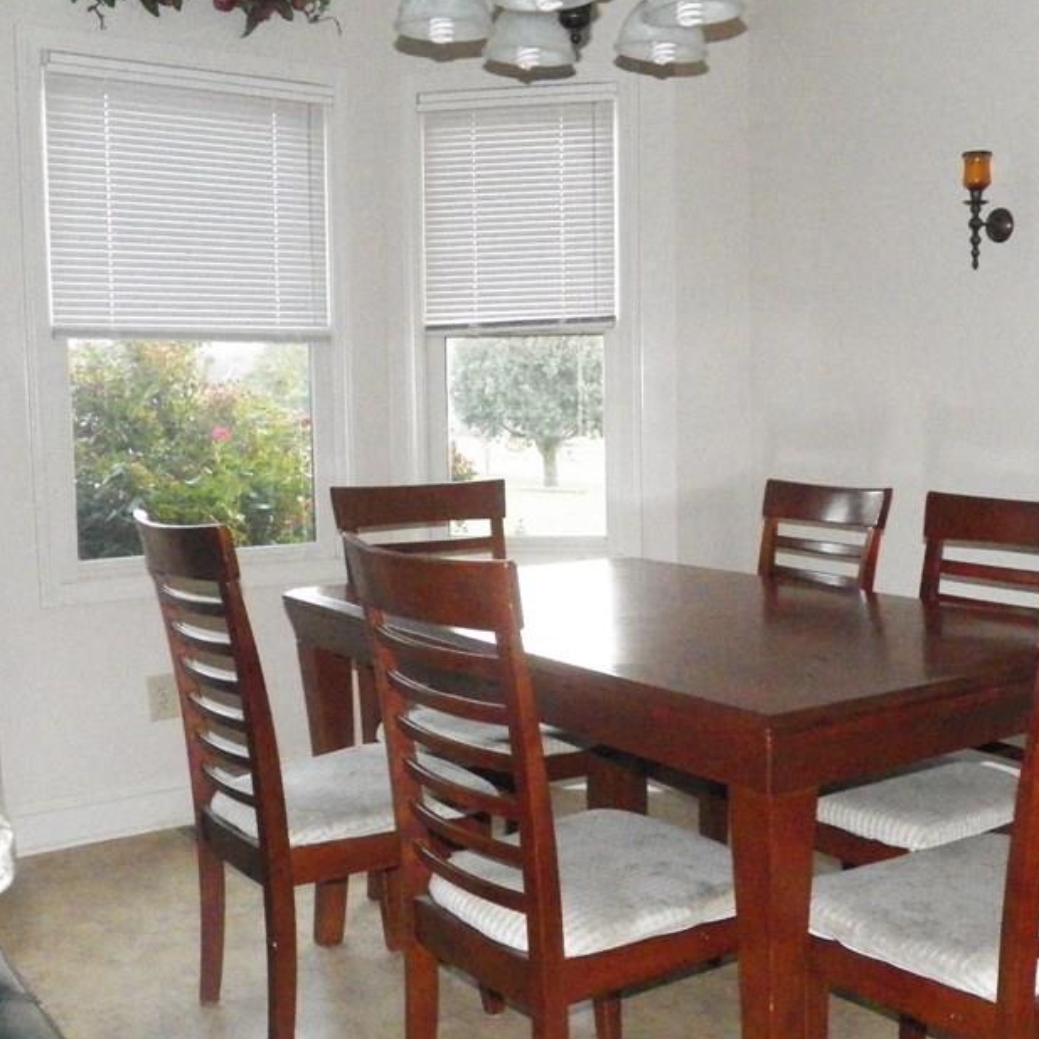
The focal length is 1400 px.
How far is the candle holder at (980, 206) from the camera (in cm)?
339.4
